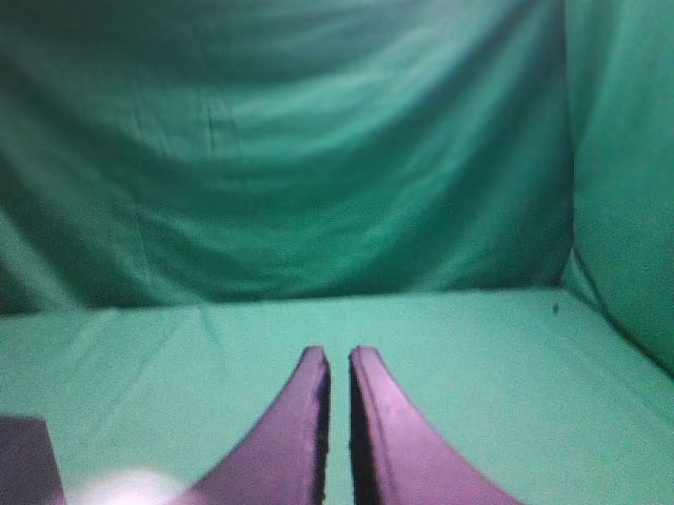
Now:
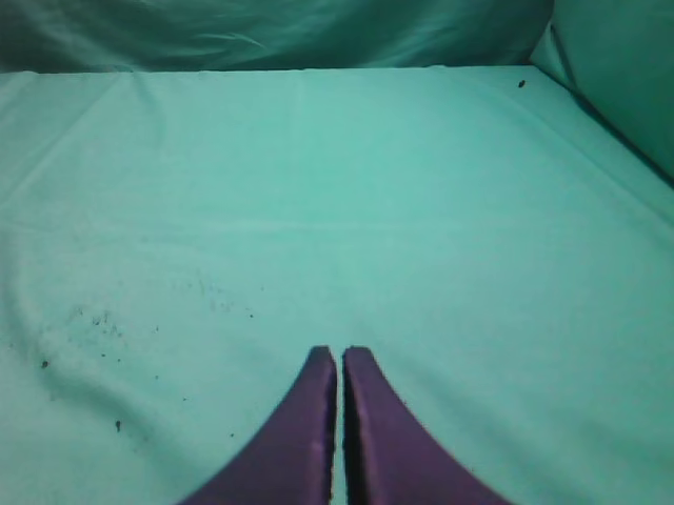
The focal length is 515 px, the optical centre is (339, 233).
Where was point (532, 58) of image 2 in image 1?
[562, 281]
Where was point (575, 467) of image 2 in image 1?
out of view
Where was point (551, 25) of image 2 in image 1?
[574, 252]
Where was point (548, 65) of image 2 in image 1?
[577, 288]
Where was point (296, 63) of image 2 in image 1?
[344, 291]
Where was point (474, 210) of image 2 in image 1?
[524, 444]
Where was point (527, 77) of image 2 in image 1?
[559, 299]
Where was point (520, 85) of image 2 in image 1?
[555, 309]
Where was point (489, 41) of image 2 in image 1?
[518, 267]
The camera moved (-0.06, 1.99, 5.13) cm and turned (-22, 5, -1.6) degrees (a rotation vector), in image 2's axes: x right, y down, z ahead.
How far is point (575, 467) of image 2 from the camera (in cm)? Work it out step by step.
Match in image 1: out of view, so can't triangulate
Estimated depth ≈ 23.7 cm
